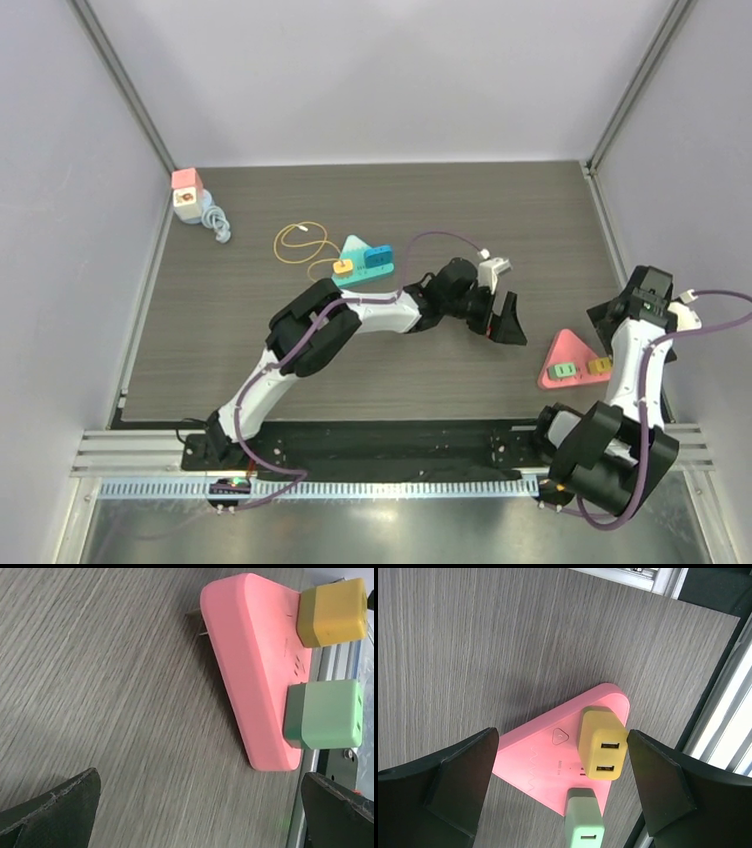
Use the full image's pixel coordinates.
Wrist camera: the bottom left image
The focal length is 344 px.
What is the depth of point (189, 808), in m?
0.208
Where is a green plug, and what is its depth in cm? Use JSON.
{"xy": [324, 714], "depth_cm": 21.9}
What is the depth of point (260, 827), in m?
0.259
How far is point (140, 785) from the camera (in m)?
0.184
